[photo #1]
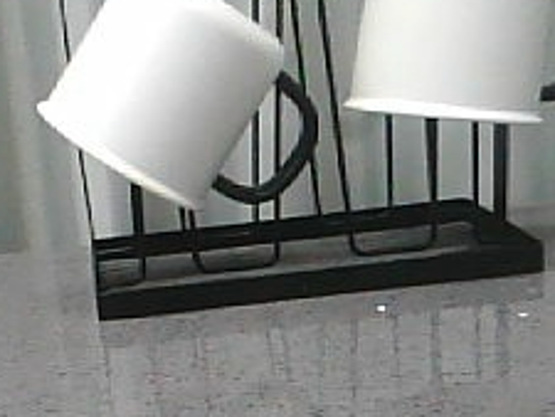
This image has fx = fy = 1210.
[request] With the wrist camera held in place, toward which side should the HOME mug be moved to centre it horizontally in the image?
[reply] right
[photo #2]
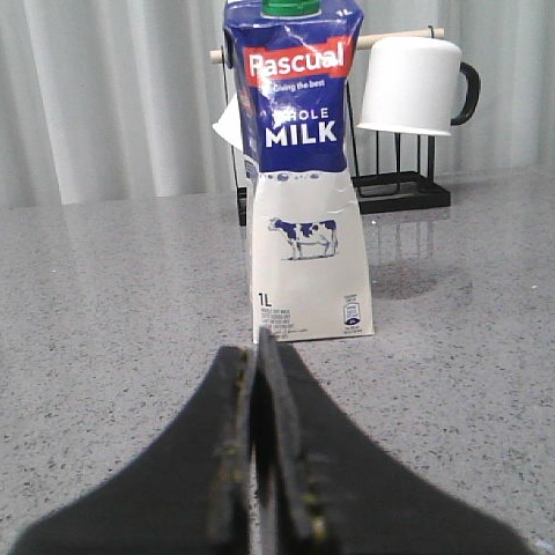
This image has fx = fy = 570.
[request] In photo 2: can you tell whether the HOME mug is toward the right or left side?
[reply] right
